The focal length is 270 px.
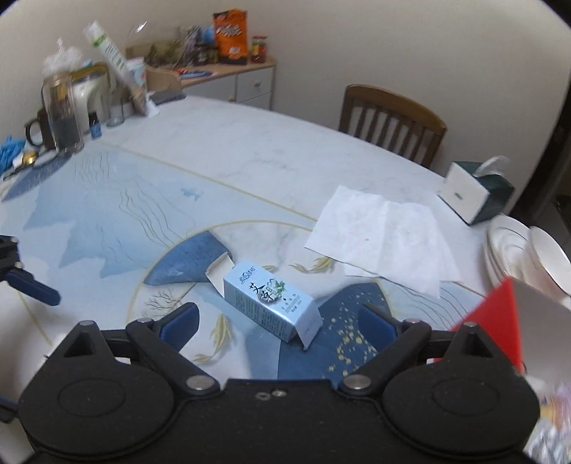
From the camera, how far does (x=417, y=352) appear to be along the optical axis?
72 mm

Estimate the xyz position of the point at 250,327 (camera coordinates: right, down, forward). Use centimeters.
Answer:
(-2.5, 7.1, 22.0)

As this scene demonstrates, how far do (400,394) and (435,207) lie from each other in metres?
0.419

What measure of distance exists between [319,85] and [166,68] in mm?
663

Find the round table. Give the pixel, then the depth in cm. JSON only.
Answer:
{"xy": [250, 143], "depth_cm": 45.3}

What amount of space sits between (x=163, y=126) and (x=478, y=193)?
607 mm

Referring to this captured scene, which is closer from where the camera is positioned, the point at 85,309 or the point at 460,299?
the point at 85,309

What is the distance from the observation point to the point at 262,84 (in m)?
1.042

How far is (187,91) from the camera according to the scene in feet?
2.258

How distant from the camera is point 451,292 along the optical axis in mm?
268

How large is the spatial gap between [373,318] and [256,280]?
0.120m

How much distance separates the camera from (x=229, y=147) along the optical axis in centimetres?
43.4

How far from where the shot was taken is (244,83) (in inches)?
36.45

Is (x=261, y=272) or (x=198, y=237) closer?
(x=261, y=272)

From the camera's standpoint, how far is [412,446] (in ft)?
0.109

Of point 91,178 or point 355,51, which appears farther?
point 355,51

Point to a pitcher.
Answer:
(62, 118)

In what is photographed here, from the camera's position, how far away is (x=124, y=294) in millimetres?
222

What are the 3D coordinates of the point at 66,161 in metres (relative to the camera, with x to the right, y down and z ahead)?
(-0.425, -0.164, 0.382)
